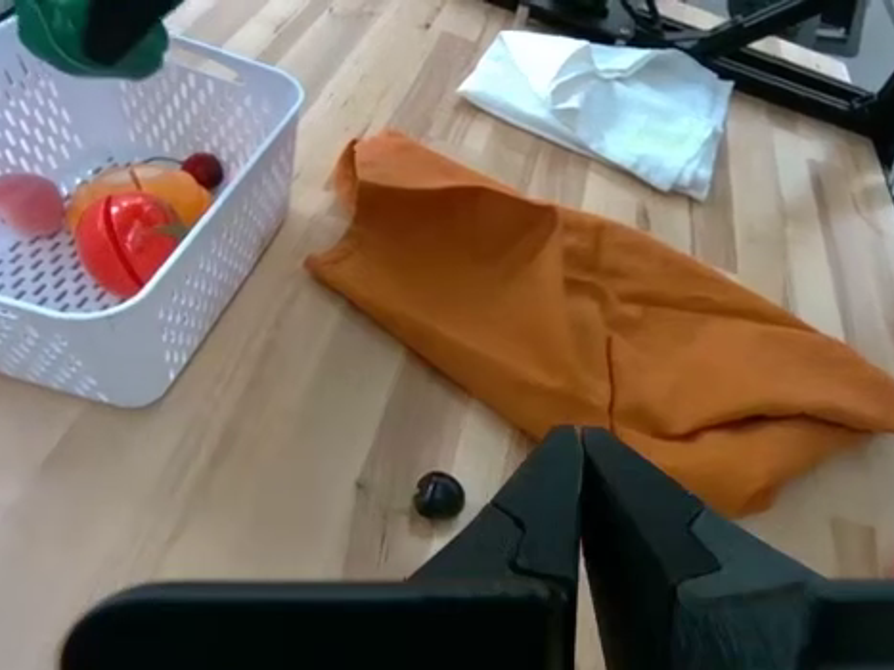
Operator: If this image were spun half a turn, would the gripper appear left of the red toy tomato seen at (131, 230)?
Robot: yes
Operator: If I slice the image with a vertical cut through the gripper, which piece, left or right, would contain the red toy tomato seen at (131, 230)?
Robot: left
